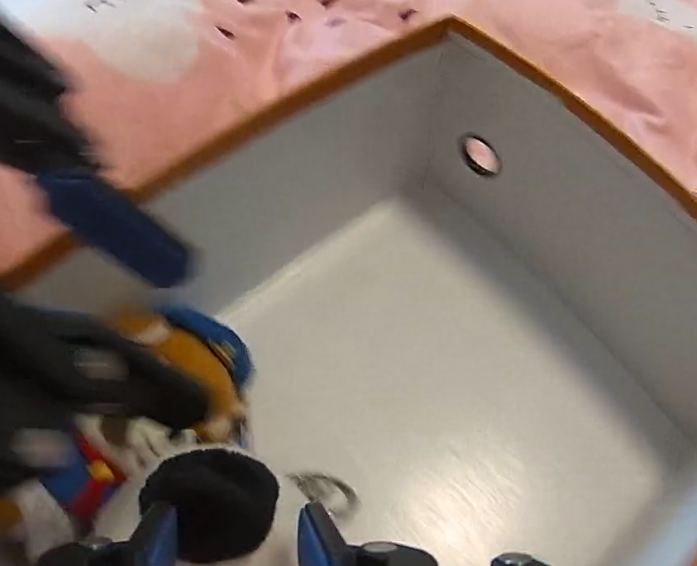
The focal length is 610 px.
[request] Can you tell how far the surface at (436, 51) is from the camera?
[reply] 10.1 in
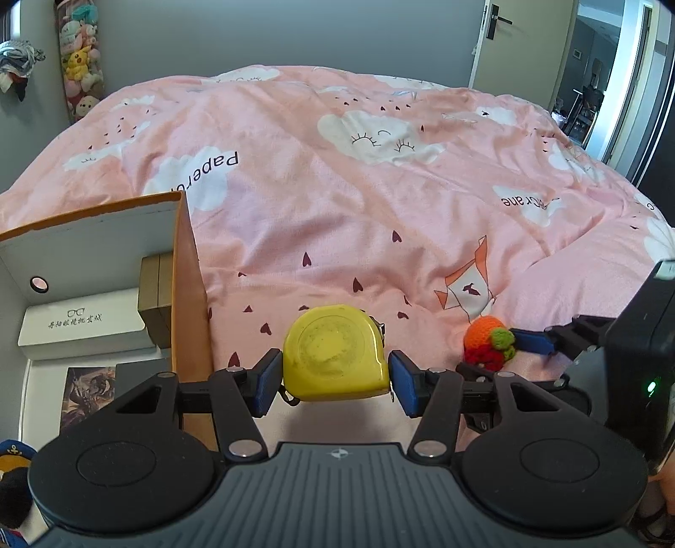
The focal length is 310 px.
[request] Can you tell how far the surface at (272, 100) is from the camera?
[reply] 17.2 in
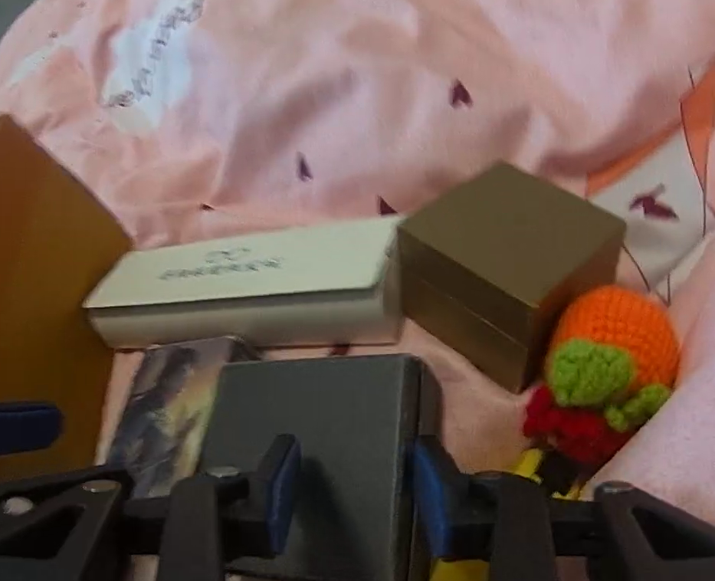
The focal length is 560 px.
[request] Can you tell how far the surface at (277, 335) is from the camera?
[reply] 8.8 in
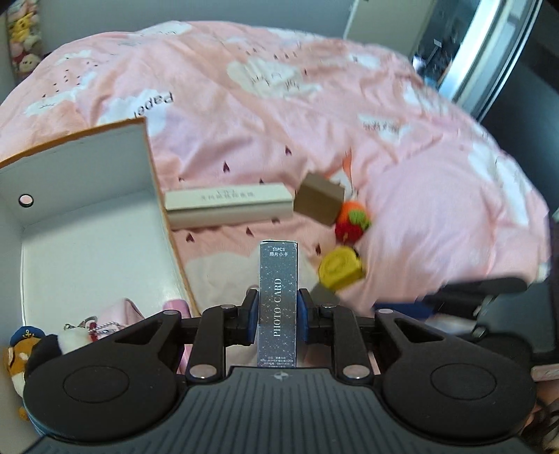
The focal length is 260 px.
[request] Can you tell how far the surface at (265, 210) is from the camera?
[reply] 12.0 in
